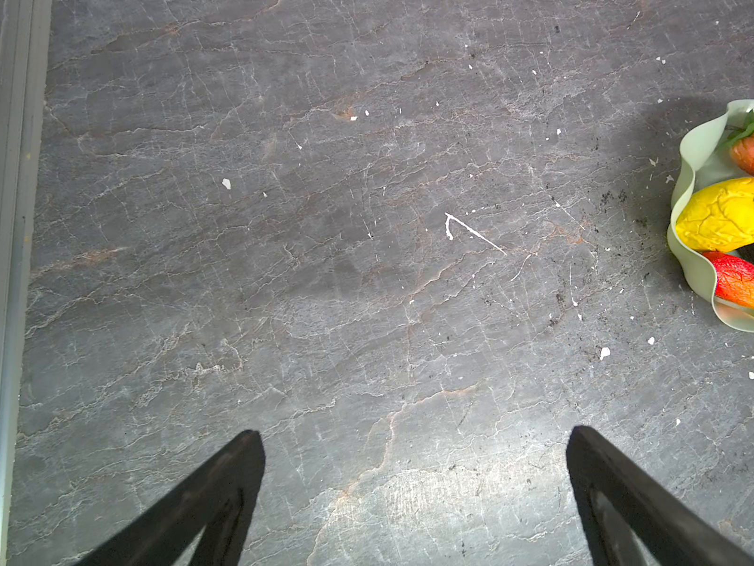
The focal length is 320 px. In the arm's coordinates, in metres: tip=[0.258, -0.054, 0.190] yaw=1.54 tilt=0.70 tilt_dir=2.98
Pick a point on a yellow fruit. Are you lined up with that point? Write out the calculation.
Yellow fruit: at (730, 215)
Where the gripper would land if lowered straight down: (389, 385)
Error right in the image ≈ 0.301 m
Error up in the image ≈ 0.135 m
Image right, in the arm's axes = (cos(yaw), sin(yaw)) = (cos(1.54), sin(1.54)) = (0.031, 1.000)
Image up, in the arm's axes = (-sin(yaw), cos(yaw)) = (-1.000, 0.031)
Move = error right × image right + error up × image up = 0.301 × (0.031, 1.000) + 0.135 × (-1.000, 0.031) = (-0.126, 0.305) m
New position = tip + move = (0.258, -0.054) + (-0.126, 0.305) = (0.132, 0.251) m
Length of the move = √((-0.126)² + 0.305²) = 0.330 m
Lined up (within 0.02 m)? 0.330 ≥ 0.02, so no
